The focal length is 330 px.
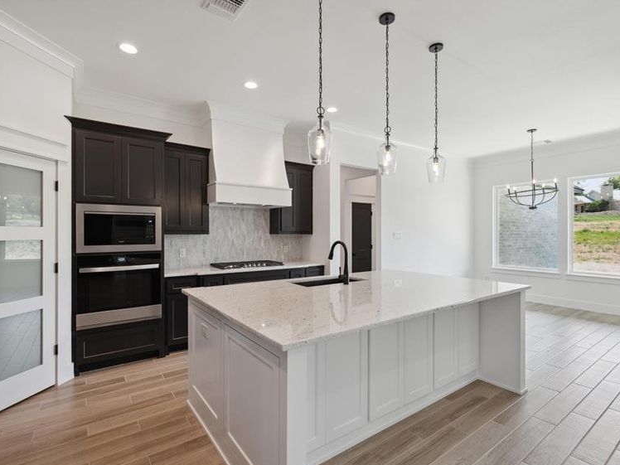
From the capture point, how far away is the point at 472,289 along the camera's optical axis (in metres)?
2.39

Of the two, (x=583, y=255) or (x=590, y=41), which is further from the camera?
(x=583, y=255)

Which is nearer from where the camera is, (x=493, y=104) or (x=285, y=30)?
(x=285, y=30)

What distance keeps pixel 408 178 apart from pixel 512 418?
4.25m

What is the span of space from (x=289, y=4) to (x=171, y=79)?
1689mm

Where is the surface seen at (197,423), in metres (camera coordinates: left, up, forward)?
(0.79, -1.36, 2.34)

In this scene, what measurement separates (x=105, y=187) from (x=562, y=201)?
7075mm

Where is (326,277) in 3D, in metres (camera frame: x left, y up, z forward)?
(-0.16, -0.42, 3.03)

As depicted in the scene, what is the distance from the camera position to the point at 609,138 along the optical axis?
5.24 metres

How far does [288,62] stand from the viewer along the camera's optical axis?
304cm

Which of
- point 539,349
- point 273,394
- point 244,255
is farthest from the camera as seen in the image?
point 244,255

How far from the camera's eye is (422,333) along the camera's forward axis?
243cm

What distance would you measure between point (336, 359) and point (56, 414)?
2.18m

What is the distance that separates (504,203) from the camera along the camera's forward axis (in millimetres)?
6831

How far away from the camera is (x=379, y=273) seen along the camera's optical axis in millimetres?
3245

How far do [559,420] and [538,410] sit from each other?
5.7 inches

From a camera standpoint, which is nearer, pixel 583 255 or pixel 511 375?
pixel 511 375

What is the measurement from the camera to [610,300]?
206 inches

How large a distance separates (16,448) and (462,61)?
4.46m

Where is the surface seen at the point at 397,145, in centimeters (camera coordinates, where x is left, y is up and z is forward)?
(-152, 150, 567)

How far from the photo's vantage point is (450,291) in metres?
2.32

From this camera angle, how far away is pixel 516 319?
2656 mm

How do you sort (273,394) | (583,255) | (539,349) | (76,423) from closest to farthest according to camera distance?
(273,394) < (76,423) < (539,349) < (583,255)
